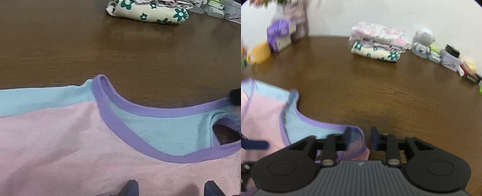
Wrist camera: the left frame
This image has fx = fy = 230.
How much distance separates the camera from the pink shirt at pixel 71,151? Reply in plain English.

7.2 in, roughly.

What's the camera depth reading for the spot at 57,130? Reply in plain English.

Roughly 7.7 in from the viewpoint.

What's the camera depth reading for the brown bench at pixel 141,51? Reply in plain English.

Maybe 13.8 in.

